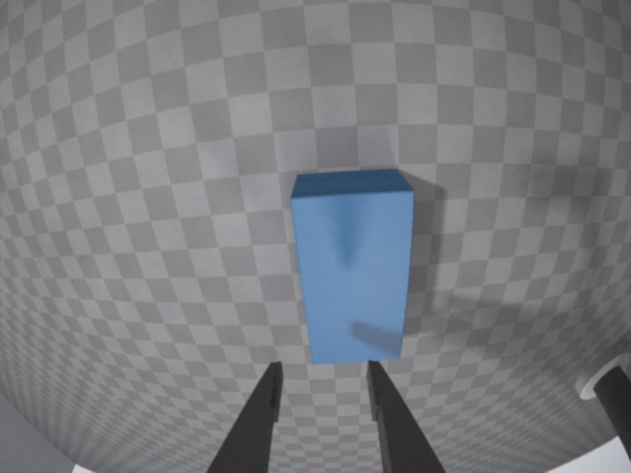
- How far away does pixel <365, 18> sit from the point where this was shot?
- 131 millimeters.
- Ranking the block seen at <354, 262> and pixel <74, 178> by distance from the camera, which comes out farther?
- Pixel <74, 178>.
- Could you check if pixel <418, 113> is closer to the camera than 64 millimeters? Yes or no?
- No.
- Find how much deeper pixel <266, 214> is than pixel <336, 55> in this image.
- 42 millimeters.
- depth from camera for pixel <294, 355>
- 238 millimeters.
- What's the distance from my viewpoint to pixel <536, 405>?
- 292 millimeters.
